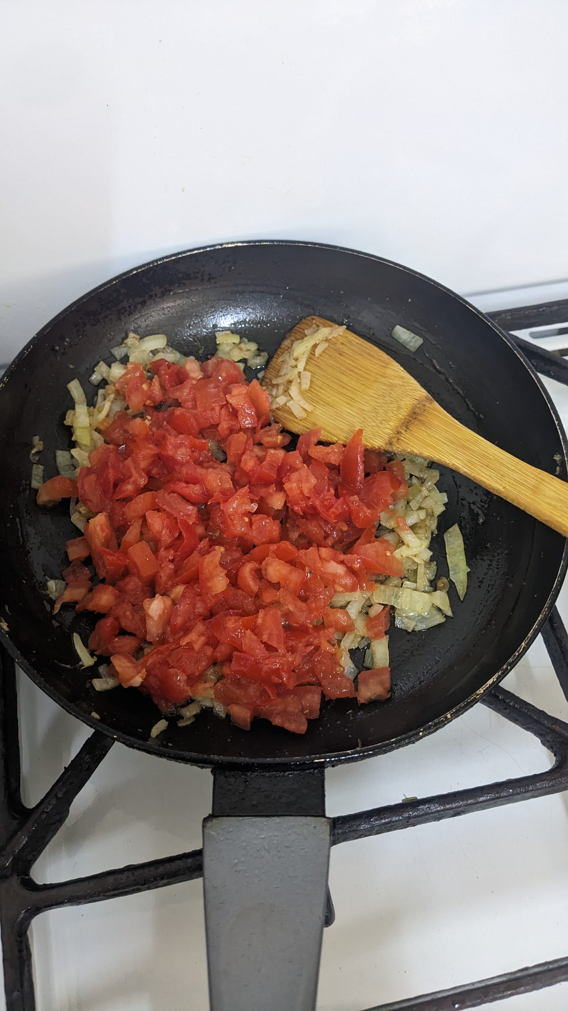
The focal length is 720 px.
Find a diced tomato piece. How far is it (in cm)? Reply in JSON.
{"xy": [353, 463], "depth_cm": 32.7}
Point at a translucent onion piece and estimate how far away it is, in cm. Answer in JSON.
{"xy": [456, 559], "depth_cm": 33.6}
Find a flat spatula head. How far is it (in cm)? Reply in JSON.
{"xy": [350, 390], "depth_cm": 34.3}
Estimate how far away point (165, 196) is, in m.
0.316
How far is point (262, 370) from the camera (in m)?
0.370
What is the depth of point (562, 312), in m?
0.370
